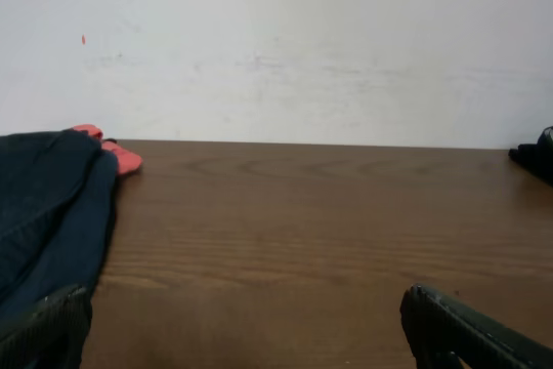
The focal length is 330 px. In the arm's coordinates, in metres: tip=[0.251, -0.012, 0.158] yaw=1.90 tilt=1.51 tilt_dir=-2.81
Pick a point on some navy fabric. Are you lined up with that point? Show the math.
Navy fabric: pixel (14, 190)
Going straight down, the gripper lands: below the image
Gap right in the image ≈ -0.251 m
Gap up in the image ≈ 0.247 m
Image right, in the arm's axes = (cos(yaw), sin(yaw)) = (cos(1.90), sin(1.90)) = (-0.323, 0.946)
Image up, in the arm's axes = (-sin(yaw), cos(yaw)) = (-0.946, -0.323)
Move = gap right × image right + gap up × image up = -0.251 × (-0.323, 0.946) + 0.247 × (-0.946, -0.323) = (-0.153, -0.317) m
Goal = tip + move = (0.251, -0.012) + (-0.153, -0.317) = (0.098, -0.329) m
Length of the move = √((-0.153)² + (-0.317)²) = 0.352 m
Lined up (within 0.02 m)? 0.352 ≥ 0.02, so no
